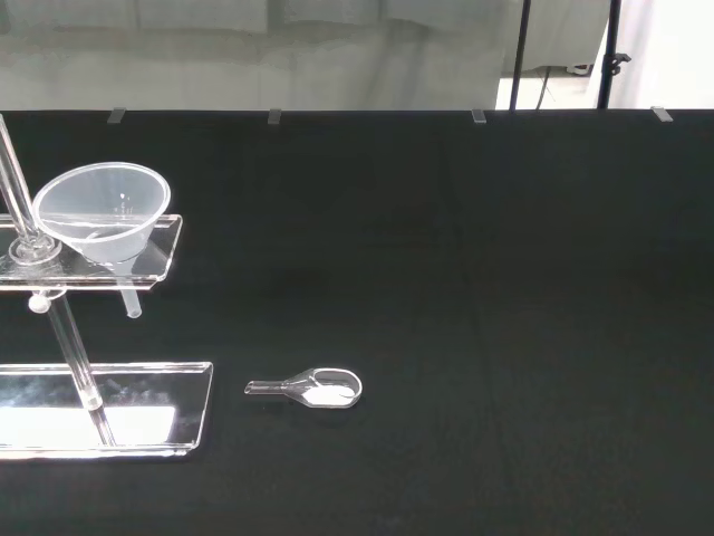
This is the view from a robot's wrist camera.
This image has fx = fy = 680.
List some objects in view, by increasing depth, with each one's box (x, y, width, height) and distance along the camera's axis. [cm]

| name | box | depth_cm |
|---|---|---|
| clear acrylic funnel stand | [0, 115, 213, 345] | 51.1 |
| clear plastic funnel | [32, 162, 139, 155] | 51.7 |
| clear plastic funnel | [244, 368, 119, 41] | 62.3 |

